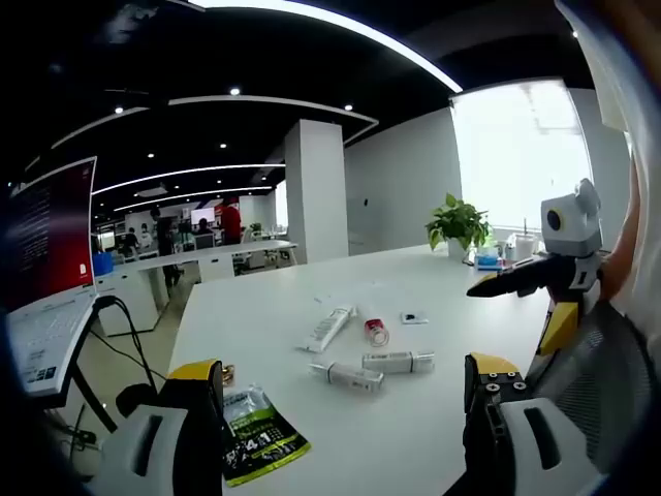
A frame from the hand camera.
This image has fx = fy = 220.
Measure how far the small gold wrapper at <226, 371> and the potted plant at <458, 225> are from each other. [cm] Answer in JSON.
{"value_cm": 120.2}
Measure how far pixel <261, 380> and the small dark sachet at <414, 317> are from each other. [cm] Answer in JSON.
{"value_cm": 37.8}
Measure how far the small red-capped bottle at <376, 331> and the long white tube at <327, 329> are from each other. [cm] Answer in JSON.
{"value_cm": 10.4}
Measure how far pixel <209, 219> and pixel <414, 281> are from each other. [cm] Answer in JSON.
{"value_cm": 465.7}
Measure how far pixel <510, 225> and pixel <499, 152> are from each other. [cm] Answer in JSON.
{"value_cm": 86.1}
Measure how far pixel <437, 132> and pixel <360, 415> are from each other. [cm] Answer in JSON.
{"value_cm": 314.5}
